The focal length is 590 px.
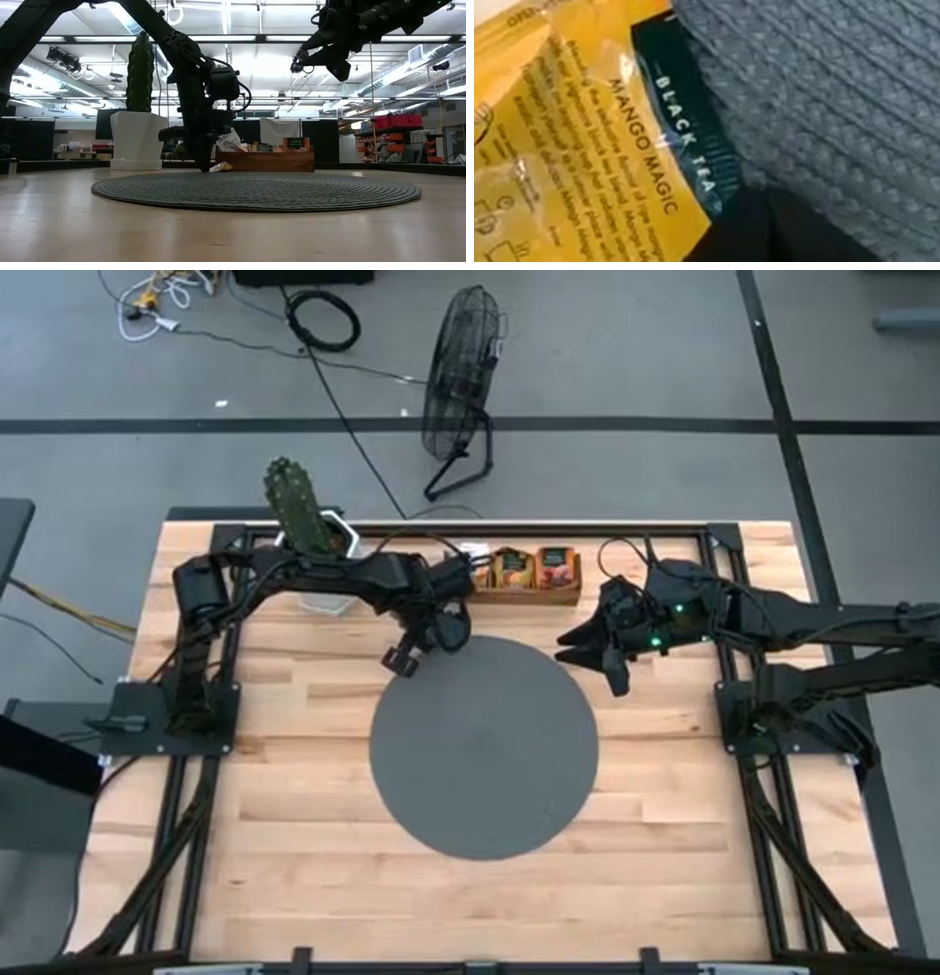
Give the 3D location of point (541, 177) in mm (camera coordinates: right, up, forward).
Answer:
(-29, -8, 103)

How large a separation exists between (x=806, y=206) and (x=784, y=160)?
11mm

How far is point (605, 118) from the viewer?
0.10 metres

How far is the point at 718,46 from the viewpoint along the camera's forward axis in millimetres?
100

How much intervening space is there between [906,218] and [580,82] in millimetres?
61

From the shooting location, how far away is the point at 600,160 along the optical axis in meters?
0.10

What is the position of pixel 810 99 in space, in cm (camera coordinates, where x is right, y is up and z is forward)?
(1.7, 0.5, 10.0)

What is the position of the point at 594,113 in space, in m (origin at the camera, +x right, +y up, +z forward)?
(-0.019, 0.003, 0.101)

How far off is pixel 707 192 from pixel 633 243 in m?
0.02

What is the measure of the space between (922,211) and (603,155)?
0.184 feet

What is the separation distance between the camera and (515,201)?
0.341ft

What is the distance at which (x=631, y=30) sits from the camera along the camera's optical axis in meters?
0.10

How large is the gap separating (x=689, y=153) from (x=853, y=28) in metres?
0.04

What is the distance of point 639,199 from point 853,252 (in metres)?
0.04

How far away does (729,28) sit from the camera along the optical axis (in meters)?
0.10

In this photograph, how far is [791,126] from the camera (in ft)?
0.33

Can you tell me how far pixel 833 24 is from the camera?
0.316ft

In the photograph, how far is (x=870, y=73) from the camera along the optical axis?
0.321 feet
